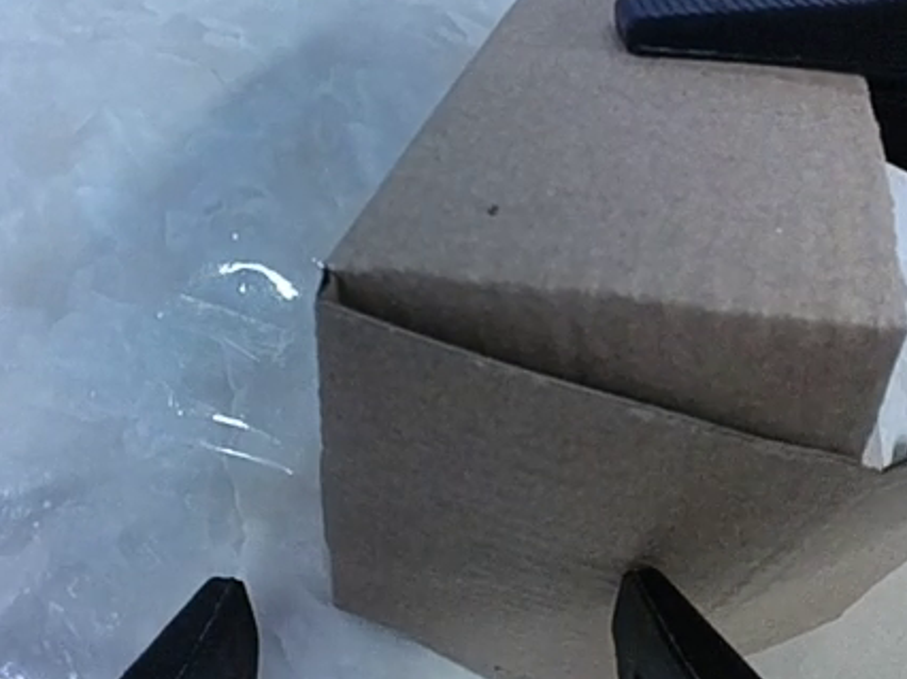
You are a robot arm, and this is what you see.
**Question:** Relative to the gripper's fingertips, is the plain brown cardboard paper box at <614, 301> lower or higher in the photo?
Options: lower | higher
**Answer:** higher

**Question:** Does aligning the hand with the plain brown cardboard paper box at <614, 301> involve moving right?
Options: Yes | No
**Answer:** Yes

